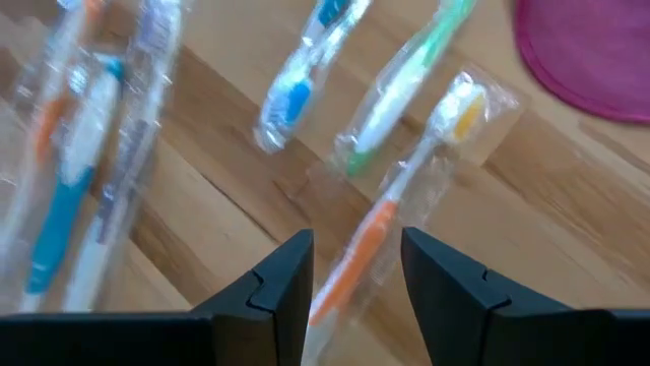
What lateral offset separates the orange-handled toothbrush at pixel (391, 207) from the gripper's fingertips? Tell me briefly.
Best guess: 0.016 m to the right.
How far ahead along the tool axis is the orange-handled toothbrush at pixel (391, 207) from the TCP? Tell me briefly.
The orange-handled toothbrush at pixel (391, 207): 0.037 m.
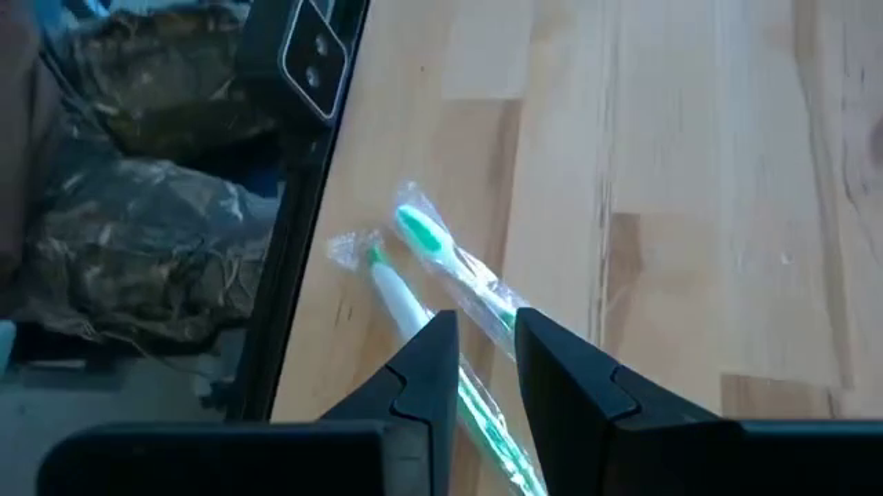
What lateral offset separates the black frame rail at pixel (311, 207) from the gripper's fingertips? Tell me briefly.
Best guess: 0.080 m to the left.
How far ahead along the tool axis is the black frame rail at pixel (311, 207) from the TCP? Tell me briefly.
The black frame rail at pixel (311, 207): 0.118 m.
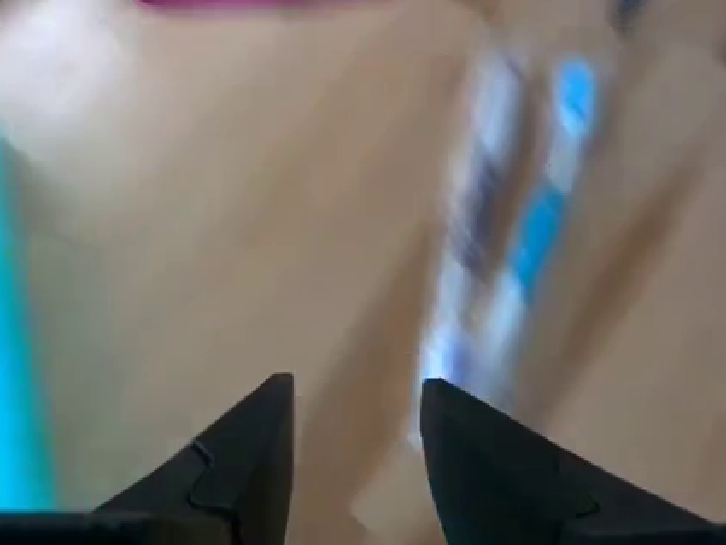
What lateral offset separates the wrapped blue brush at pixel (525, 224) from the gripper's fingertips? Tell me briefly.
Best guess: 0.087 m to the right.
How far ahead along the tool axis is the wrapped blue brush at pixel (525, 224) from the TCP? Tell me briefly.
The wrapped blue brush at pixel (525, 224): 0.148 m.
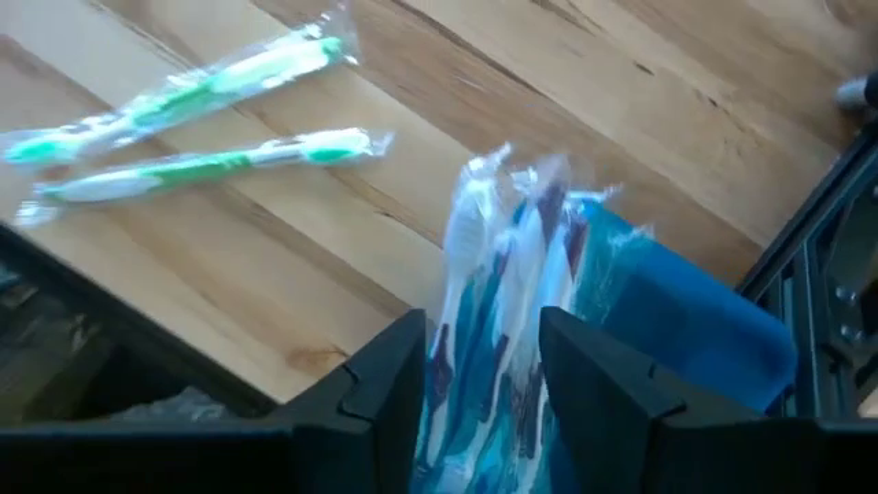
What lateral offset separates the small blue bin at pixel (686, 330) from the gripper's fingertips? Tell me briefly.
Best guess: 0.081 m to the right.
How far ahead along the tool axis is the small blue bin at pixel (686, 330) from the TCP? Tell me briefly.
The small blue bin at pixel (686, 330): 0.053 m.
